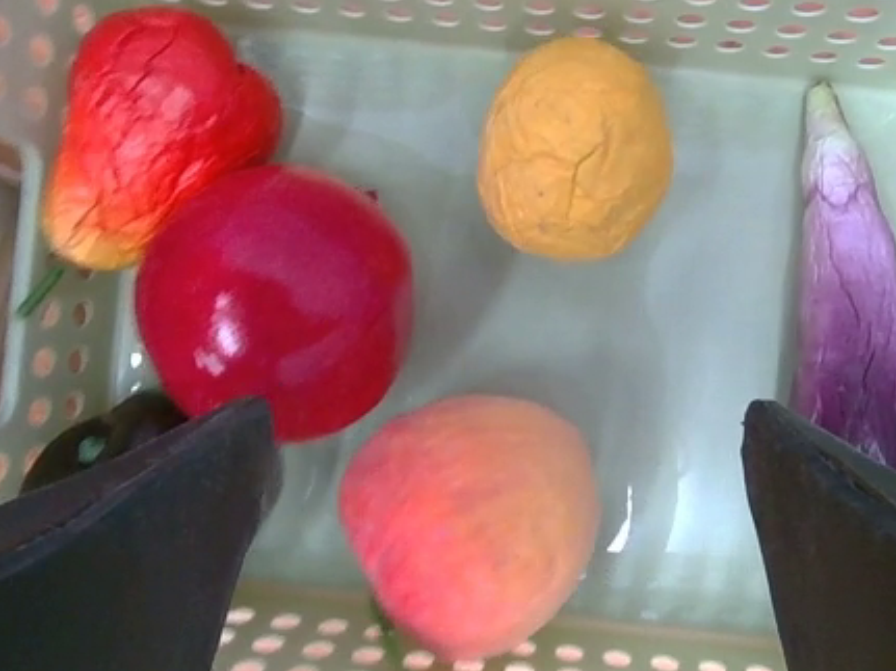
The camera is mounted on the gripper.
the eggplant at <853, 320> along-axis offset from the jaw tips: 2.7 inches
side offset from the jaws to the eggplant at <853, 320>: right: 3.9 inches
